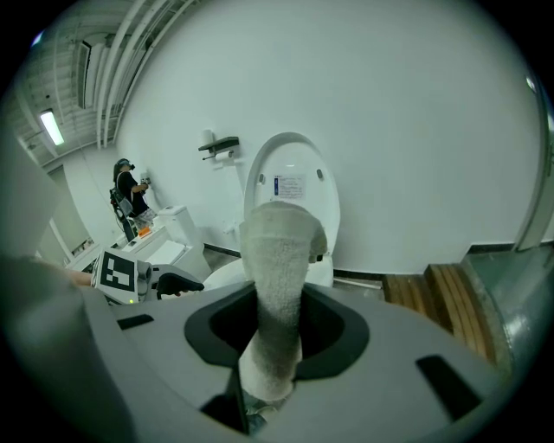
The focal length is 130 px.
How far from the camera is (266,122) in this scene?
0.609 meters

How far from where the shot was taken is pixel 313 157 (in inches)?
19.45

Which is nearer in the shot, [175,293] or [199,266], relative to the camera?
[175,293]

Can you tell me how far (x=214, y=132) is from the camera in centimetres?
74.1

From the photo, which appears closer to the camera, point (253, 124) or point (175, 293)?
point (175, 293)

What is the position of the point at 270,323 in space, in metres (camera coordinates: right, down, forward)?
(-0.006, 0.080, 0.084)

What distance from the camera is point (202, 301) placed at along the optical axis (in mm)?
62

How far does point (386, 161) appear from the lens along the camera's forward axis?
491 millimetres

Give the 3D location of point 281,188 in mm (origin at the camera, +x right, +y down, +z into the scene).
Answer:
(14, -141, 584)

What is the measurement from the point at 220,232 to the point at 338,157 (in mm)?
1202

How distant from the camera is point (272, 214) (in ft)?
0.317

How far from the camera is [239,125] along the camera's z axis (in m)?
0.665

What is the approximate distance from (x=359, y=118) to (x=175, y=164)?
1526 mm

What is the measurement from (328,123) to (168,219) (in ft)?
4.247

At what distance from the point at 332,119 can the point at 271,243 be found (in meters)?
0.683

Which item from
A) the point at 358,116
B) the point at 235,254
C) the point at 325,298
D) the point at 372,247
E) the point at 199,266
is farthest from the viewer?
the point at 235,254

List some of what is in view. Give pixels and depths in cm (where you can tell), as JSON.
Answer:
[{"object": "person", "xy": [130, 191]}, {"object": "lid", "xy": [289, 173], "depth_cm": 55.2}]

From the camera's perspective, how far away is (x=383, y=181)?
54.2cm
